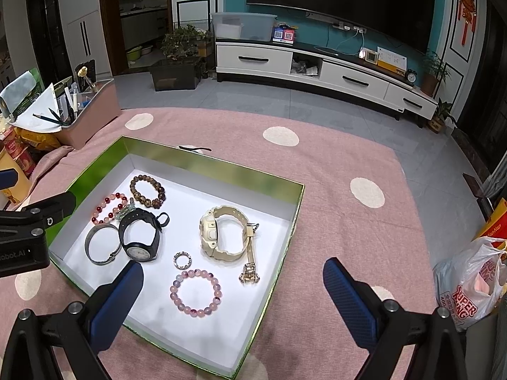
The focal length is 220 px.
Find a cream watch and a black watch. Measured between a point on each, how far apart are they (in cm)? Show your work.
Cream watch: pixel (209, 228), depth ≈ 23.2 cm
Black watch: pixel (140, 252), depth ≈ 23.0 cm
Difference in the image plane ≈ 8.7 cm
Depth difference = 23.2 - 23.0 = 0.2 cm
Total distance = √(difference in the image plane² + depth difference²) = √(8.7² + 0.2²) = 8.7 cm
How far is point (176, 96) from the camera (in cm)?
151.6
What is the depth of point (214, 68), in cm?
166.7
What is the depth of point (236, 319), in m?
0.20
